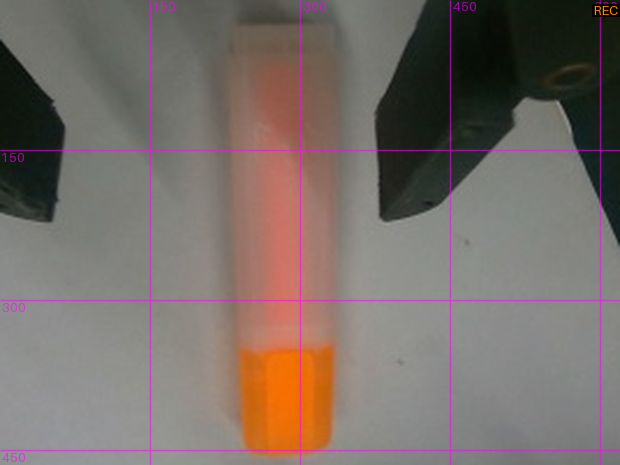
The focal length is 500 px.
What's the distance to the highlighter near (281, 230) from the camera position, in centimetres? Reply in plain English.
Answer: That's 12.5 centimetres.
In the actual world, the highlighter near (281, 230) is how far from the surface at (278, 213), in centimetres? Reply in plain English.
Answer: Roughly 0.4 centimetres in a straight line.
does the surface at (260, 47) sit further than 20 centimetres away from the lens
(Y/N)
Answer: N
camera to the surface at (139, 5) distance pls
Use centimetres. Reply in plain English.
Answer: The camera is 11.4 centimetres from the surface at (139, 5).
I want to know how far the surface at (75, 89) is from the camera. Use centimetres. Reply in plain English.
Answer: It's 11.7 centimetres away.
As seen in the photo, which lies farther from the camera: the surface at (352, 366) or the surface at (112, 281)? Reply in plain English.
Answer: The surface at (352, 366), by depth.
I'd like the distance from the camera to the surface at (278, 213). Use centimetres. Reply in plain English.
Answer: I'd estimate 12.3 centimetres.
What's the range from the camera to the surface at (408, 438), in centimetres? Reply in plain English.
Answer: Somewhere near 16.7 centimetres.
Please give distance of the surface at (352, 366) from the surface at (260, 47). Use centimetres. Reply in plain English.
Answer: That's roughly 9.6 centimetres.
